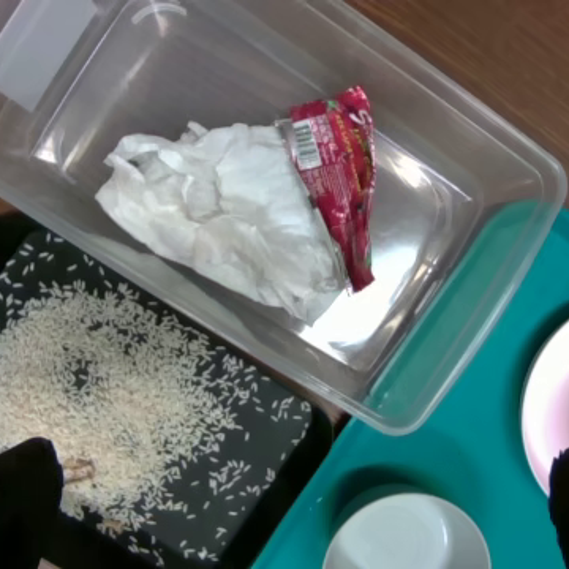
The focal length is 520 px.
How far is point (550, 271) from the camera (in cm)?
40.1
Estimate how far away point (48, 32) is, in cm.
30.4
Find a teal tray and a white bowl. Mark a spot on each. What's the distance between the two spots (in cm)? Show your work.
Teal tray: at (459, 459), depth ≈ 40.2 cm
White bowl: at (410, 531), depth ≈ 39.6 cm
Offset in the image plane ≈ 6.7 cm
Depth offset = 40.2 - 39.6 = 0.6 cm
Distance = √(offset in the image plane² + depth offset²) = √(6.7² + 0.6²) = 6.7 cm
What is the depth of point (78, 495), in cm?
37.4
